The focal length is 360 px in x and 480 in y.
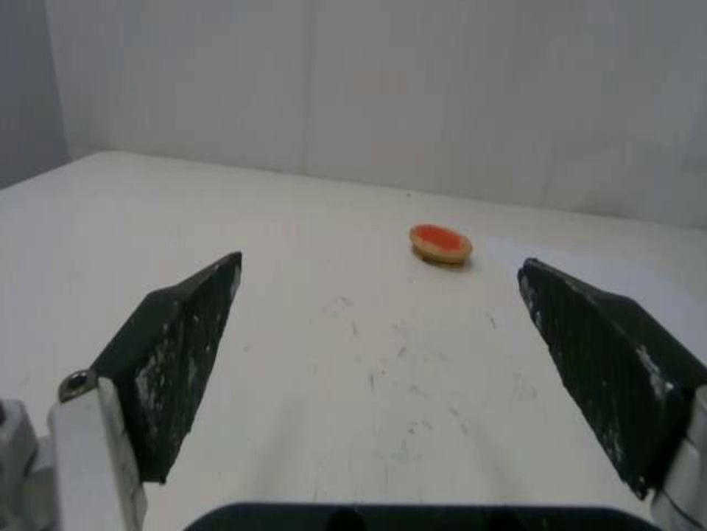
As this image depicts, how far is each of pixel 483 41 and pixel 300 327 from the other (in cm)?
42.9

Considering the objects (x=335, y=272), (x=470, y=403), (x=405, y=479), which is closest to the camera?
(x=405, y=479)

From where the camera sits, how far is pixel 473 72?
51.2 centimetres

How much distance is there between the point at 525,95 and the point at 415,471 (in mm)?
495

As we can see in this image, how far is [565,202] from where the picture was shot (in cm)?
57.0

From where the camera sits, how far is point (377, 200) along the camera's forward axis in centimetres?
49.1

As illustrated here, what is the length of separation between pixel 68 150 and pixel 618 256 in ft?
2.509

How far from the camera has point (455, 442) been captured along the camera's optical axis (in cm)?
18.1

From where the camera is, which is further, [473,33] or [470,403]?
[473,33]

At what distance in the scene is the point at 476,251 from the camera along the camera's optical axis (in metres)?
0.394

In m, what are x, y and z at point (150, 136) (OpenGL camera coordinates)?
(-0.293, 0.140, -0.516)

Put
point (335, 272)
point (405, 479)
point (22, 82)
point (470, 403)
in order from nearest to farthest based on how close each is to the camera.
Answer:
point (405, 479) < point (470, 403) < point (335, 272) < point (22, 82)

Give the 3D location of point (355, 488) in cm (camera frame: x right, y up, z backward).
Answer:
(0.1, -7.4, -15.7)

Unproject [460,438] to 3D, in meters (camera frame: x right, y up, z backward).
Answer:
(0.055, -0.067, -0.184)

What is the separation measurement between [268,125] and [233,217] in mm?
178

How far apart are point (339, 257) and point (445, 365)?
0.142m

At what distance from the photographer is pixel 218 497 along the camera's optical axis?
146 millimetres

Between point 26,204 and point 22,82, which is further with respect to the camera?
point 22,82

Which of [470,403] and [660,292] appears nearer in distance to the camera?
[470,403]

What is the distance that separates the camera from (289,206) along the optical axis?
1.419ft

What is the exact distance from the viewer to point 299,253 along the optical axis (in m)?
0.339

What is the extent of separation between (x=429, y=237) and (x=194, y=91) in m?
0.367

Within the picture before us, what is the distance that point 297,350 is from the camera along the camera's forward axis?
0.228 m
